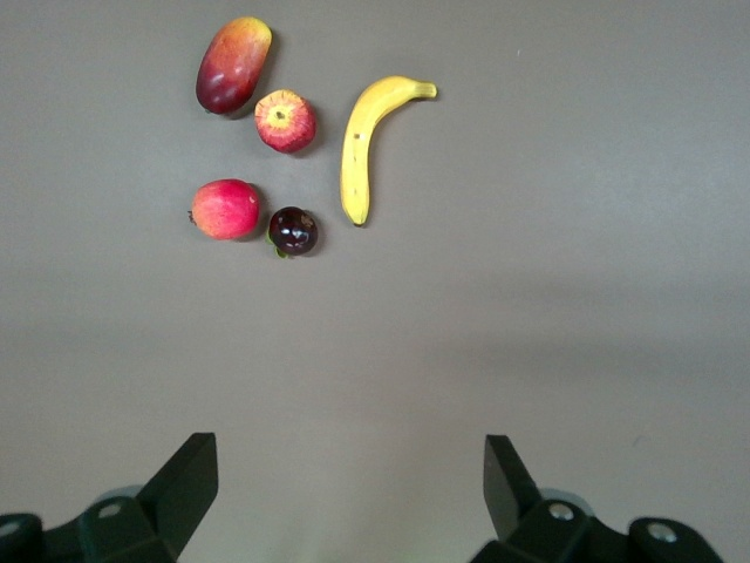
fingertip offset to the dark plum: Left 4 inches; up 4 inches; forward 15 inches.
fingers to the pinkish-red fruit at (x=225, y=211) forward along the tool axis: 15 inches.
the pinkish-red fruit at (x=225, y=211) lateral offset from jaws: Left 7 inches.
L/R of the small red apple at (x=285, y=116) w.r.t. gripper: Left.
remaining TCP advance to the small red apple at (x=285, y=116): 15 inches.
